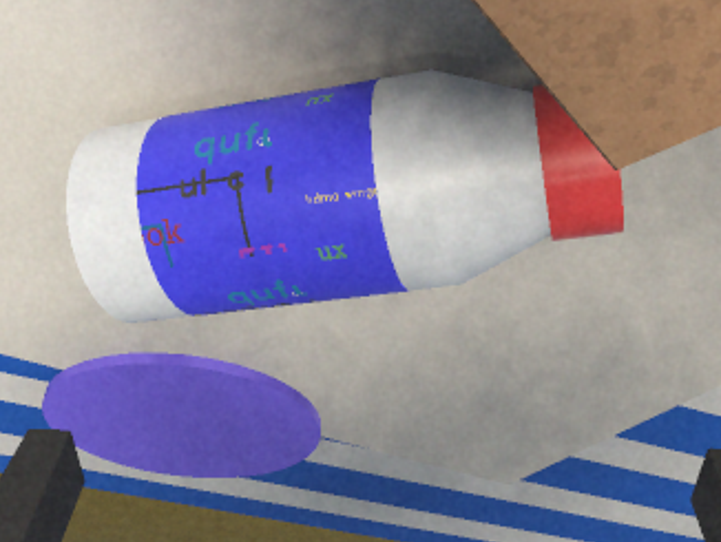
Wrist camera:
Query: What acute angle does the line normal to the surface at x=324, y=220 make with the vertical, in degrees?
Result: 37
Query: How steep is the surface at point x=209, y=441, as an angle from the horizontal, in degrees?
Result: 0
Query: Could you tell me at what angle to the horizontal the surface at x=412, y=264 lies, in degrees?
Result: 4
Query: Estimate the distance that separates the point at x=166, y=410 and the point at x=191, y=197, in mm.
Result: 163
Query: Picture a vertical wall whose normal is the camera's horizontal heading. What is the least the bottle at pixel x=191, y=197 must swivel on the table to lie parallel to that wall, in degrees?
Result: 15
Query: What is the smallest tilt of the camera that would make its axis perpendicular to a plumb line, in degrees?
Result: 34
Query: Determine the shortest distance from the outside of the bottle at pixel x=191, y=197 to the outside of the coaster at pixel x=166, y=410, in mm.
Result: 79
